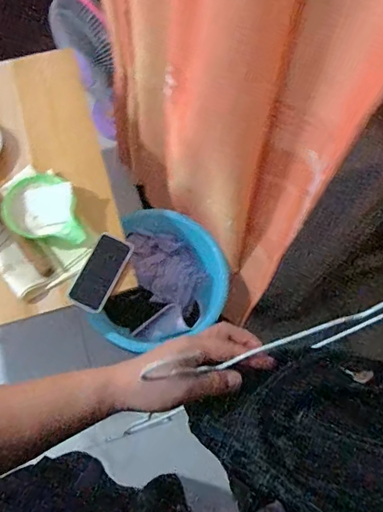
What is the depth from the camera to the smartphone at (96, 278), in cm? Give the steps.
Opposite edges: (118, 239), (82, 308)
Real size across the view: about 15.7 cm
Size in pixels = sqrt((118 - 82)^2 + (308 - 239)^2) = 78 px
Focal length: about 450 px
Depth = focal length * real size / size in pixels = 450 * 15.7 / 78 = 90.6 cm
